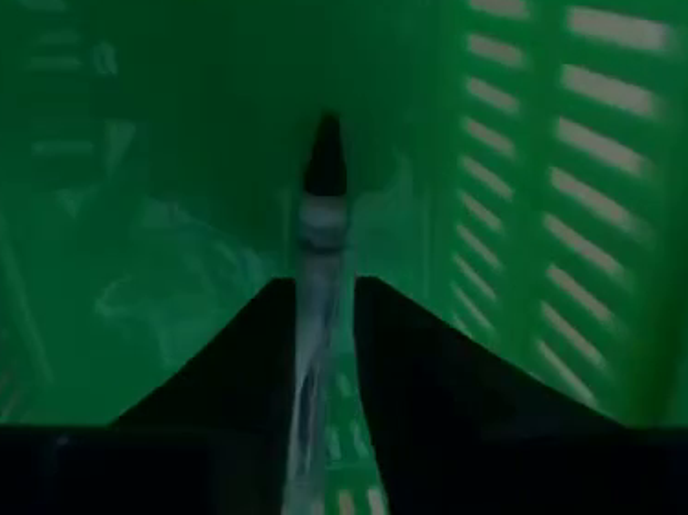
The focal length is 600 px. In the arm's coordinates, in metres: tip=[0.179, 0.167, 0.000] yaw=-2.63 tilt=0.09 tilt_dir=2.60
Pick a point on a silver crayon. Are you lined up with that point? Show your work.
Silver crayon: at (320, 255)
Going straight down, the gripper lands at: (328, 290)
Error right in the image: about -0.002 m
Error up in the image: about 0.007 m
Image right, in the arm's axes = (cos(yaw), sin(yaw)) = (cos(-2.63), sin(-2.63)) = (-0.872, -0.490)
Image up, in the arm's axes = (-sin(yaw), cos(yaw)) = (0.490, -0.872)
Move = error right * image right + error up * image up = -0.002 * (-0.872, -0.490) + 0.007 * (0.490, -0.872) = (0.005, -0.005) m
Goal = tip + move = (0.179, 0.167) + (0.005, -0.005) = (0.184, 0.162) m
Length of the move = sqrt(0.005^2 + (-0.005)^2) = 0.007 m
Lined up (within 0.02 m)? 0.007 < 0.02, so yes
